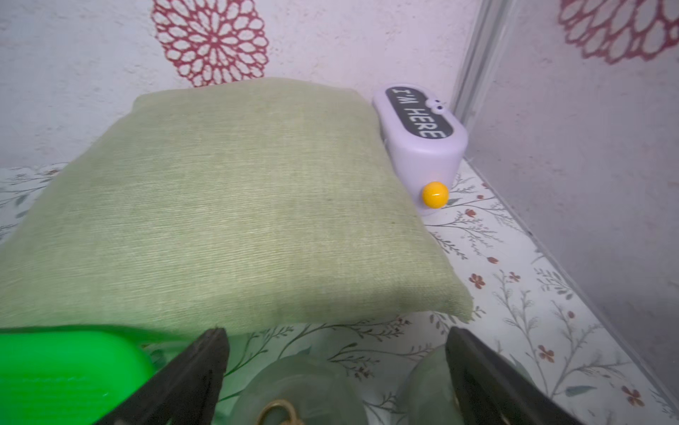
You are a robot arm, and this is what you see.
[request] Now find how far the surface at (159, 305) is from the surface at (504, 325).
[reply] 31.0cm
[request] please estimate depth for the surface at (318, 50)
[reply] 42.1cm
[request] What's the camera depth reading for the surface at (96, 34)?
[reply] 36.5cm
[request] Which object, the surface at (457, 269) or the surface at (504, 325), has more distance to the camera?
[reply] The surface at (457, 269)
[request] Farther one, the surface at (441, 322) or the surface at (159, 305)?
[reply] The surface at (441, 322)
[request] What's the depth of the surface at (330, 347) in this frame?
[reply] 23.3cm
